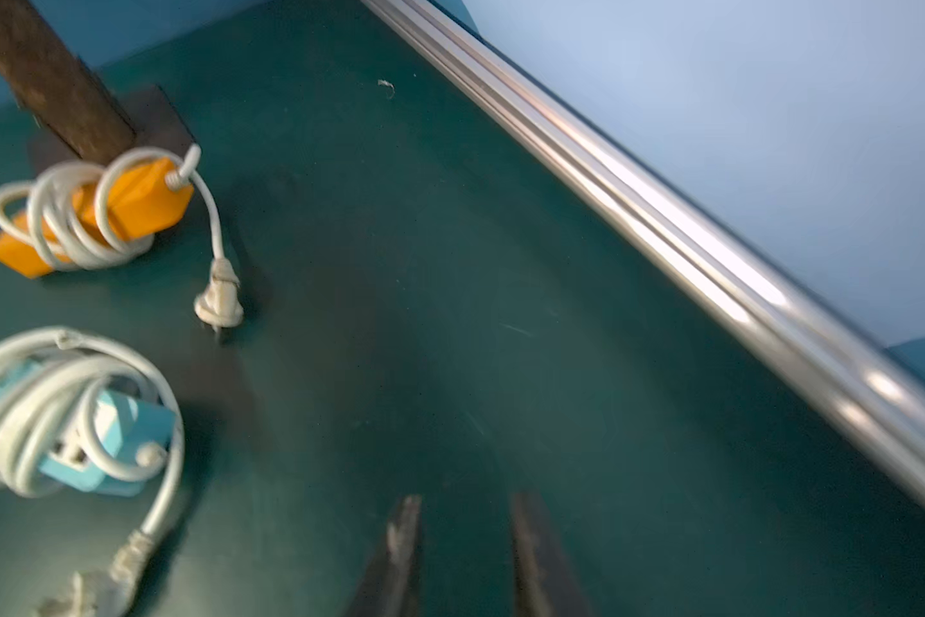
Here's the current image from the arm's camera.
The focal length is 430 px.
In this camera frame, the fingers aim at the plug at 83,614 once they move down.
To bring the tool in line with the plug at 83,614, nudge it left.
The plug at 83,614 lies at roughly twenty-four centimetres from the camera.
